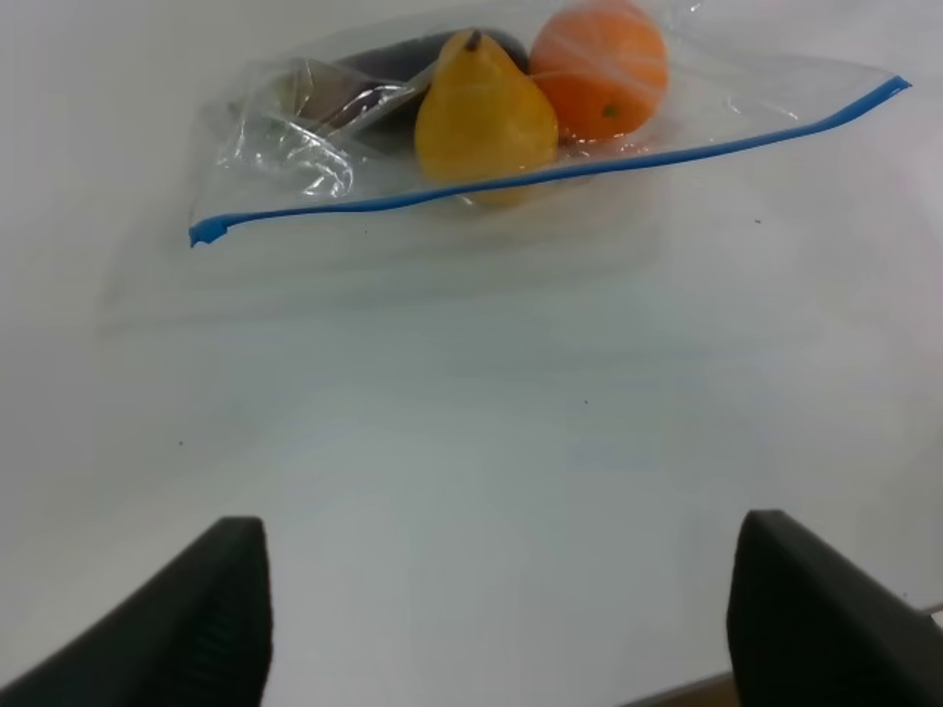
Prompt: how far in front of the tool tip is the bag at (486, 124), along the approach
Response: 35.2 centimeters.

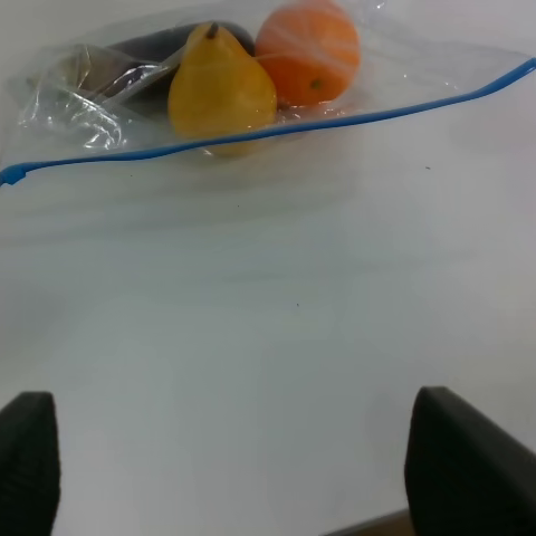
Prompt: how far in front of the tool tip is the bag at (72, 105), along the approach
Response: 40.5 centimeters.

